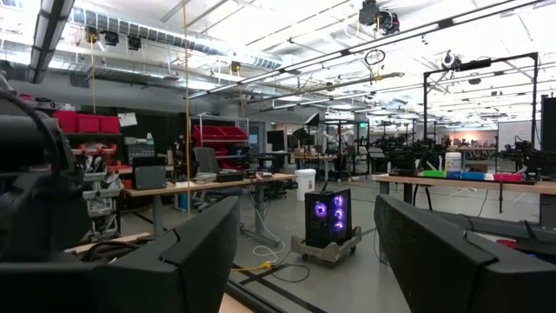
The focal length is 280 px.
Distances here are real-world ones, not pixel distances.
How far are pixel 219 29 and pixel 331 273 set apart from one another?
3226mm

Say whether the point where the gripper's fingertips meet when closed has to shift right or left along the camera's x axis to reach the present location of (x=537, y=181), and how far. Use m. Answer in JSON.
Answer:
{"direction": "right", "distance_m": 1.348}

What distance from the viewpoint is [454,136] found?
4.206m

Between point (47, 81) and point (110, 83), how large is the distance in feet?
2.596

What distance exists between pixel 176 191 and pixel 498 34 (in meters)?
4.214

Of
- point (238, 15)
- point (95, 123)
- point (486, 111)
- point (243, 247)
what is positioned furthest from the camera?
point (486, 111)

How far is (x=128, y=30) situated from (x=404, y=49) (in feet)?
11.906

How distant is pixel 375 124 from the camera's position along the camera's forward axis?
4758 mm

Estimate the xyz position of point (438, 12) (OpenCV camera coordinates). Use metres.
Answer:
(1.839, -1.673, 3.206)

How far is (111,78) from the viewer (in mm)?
4264

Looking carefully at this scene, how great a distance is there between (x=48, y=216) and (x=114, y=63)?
4494mm

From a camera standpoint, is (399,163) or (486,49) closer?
(399,163)

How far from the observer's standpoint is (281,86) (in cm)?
486.1

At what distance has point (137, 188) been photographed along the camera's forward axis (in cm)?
195.1

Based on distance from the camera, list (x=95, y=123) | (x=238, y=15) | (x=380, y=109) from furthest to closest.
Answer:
(x=380, y=109), (x=238, y=15), (x=95, y=123)

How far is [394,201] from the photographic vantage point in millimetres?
95

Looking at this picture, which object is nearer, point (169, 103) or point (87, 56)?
point (87, 56)

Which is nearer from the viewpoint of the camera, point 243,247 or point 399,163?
point 399,163

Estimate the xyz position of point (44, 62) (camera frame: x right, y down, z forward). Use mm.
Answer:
(-2848, -1160, 3377)

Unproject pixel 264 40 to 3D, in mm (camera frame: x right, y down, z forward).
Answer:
(-206, -1676, 4007)

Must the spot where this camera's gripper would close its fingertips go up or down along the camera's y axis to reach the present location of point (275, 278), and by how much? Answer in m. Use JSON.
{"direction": "down", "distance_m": 0.876}

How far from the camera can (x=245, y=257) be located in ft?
7.973

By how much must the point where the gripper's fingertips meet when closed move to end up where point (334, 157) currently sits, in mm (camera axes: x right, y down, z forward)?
(927, -16, 4598)

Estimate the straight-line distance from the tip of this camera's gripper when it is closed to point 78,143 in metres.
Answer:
2.044

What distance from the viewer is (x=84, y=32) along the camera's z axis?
3369 mm

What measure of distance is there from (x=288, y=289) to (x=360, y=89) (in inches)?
147.57

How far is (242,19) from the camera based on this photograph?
3472 millimetres
